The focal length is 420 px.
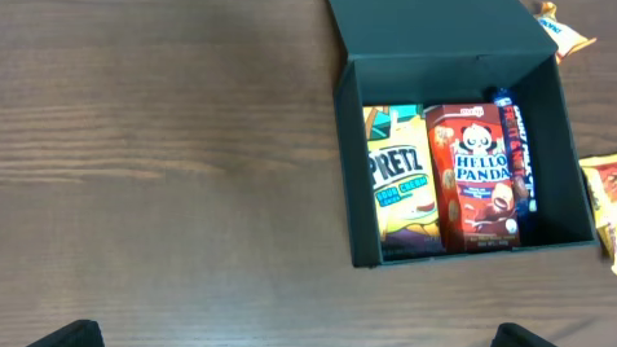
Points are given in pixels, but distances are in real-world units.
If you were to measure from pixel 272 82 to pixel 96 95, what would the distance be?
0.18m

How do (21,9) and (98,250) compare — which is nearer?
(98,250)

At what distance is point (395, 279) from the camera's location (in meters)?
0.42

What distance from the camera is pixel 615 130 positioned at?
0.49 meters

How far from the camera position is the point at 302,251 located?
41.1 centimetres

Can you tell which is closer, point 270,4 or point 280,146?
point 280,146

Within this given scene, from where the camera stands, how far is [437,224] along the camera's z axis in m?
0.40

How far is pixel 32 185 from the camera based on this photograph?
39.3 centimetres

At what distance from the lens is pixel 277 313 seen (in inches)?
15.53

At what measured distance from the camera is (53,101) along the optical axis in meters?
0.41

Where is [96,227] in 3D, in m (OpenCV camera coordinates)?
(-0.204, 0.052, 0.392)

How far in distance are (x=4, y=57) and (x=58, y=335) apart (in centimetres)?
45.5

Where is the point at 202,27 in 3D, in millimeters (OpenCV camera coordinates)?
(-114, -155, 454)

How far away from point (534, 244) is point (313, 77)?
28.7 centimetres

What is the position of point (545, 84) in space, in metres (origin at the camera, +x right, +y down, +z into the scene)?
(0.228, -0.085, 0.417)

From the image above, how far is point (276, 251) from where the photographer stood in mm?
408

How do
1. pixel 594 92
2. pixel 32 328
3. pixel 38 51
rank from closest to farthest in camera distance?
1. pixel 32 328
2. pixel 38 51
3. pixel 594 92

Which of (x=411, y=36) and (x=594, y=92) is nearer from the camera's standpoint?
(x=411, y=36)

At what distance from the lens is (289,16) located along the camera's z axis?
47.0cm

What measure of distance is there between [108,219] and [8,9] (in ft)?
0.82

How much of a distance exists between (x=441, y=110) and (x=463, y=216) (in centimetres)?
10.6

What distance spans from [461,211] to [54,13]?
45.6cm

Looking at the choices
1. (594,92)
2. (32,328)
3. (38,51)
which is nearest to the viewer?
(32,328)
